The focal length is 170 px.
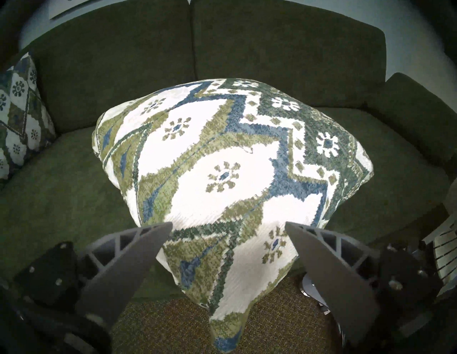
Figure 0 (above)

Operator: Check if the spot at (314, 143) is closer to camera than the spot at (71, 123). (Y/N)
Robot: Y
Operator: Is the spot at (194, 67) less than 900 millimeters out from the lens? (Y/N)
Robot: Y
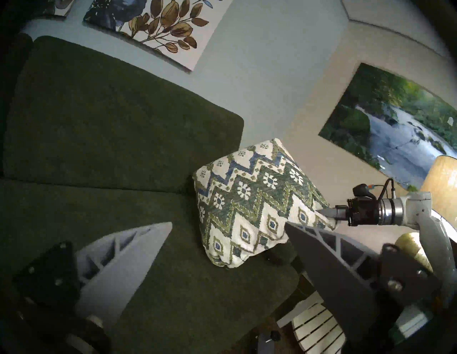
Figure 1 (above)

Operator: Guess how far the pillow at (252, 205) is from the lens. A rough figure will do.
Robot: about 500 millimeters
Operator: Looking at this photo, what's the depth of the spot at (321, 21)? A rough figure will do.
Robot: about 1184 millimeters
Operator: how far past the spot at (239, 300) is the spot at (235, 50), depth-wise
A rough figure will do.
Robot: about 555 millimeters
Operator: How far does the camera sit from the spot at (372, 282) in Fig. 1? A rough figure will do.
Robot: about 52 millimeters
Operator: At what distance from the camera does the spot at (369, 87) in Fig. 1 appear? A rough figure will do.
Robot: about 1270 millimeters
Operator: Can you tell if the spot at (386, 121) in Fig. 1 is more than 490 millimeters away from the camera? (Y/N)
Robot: Y
